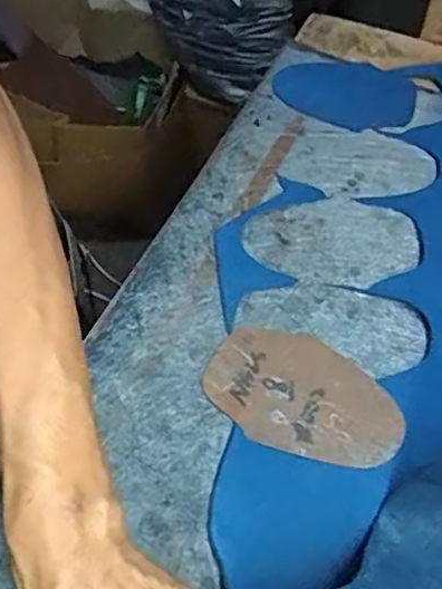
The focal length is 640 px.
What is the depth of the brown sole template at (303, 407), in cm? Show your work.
Edges: (218, 347), (391, 458)
Actual span ≈ 14.4 cm
Apparent span = √((391 - 218)² + (458 - 347)²) = 206 px
Distance from the camera = focal length · actual span / apparent span = 640 · 14.4 / 206 = 44.7 cm
